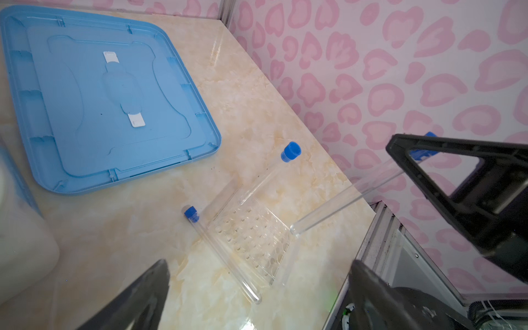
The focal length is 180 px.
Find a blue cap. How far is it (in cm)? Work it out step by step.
Position in the image: (290, 154)
Opposite edges: (283, 160), (298, 145)
Size in the image = √((298 − 283)² + (160 − 145)²) = 21 px
True size ≈ 2.3 cm
Depth = focal length × true size ÷ size in the image = 180 × 2.3 ÷ 21 = 19.7 cm
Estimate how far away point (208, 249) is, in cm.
26.8
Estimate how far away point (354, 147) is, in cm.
51.2
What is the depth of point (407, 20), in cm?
35.9
